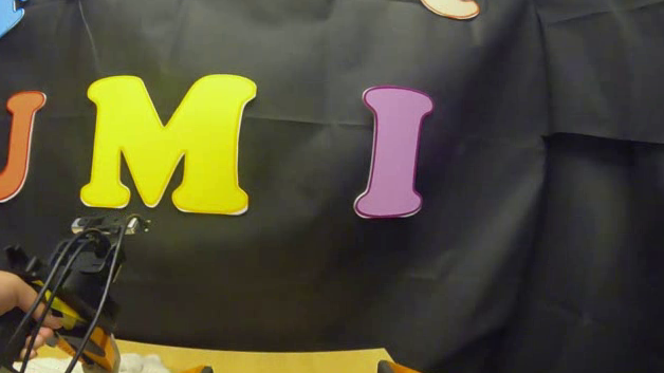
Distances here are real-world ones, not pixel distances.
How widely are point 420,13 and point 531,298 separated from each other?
87.9 centimetres

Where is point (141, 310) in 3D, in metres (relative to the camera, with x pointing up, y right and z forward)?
(-0.309, -0.424, 0.625)

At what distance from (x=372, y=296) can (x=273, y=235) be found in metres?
0.30

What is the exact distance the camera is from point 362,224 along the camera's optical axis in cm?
73.5

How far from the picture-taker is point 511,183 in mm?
809

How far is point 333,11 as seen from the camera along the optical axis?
71.3 centimetres

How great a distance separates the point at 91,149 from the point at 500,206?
3.219 feet

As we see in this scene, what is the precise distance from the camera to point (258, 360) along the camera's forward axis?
63.8 centimetres

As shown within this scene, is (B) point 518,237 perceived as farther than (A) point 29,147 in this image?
Yes

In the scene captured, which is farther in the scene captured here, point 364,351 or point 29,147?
point 364,351

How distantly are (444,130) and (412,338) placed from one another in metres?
0.60

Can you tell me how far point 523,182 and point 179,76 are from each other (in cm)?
88.0

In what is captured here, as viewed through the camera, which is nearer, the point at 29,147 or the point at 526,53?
the point at 29,147

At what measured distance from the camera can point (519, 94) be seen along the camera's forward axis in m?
0.79

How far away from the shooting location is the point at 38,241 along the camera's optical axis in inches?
21.38

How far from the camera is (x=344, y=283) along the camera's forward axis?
744 mm

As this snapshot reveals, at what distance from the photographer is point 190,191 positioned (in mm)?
636

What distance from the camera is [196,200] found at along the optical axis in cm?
64.0

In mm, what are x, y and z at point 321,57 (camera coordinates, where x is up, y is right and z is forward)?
(324, -16, 703)

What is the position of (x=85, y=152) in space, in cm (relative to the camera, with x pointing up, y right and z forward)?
(9.6, -51.7, 58.0)

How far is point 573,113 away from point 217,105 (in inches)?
33.42
